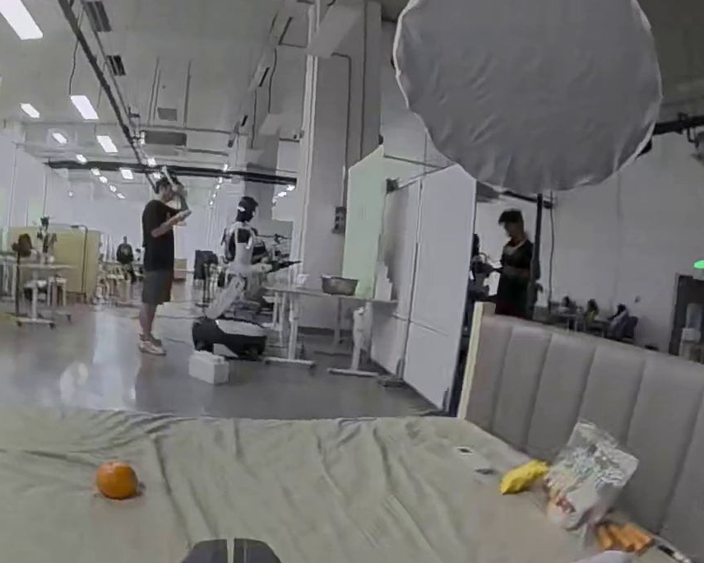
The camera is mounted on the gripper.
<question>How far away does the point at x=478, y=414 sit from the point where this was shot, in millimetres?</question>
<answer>Roughly 1448 mm from the viewpoint.</answer>
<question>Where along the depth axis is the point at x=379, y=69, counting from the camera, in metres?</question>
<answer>Somewhere near 6.815 m.</answer>
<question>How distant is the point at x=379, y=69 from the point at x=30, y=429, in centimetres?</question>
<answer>Around 704.2 cm.</answer>
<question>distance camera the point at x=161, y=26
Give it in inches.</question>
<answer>It's roughly 274.7 in from the lens.</answer>
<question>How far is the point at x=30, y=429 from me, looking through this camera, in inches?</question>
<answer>I'd estimate 34.4 in.</answer>
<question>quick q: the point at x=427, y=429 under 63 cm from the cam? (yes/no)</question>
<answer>No.</answer>
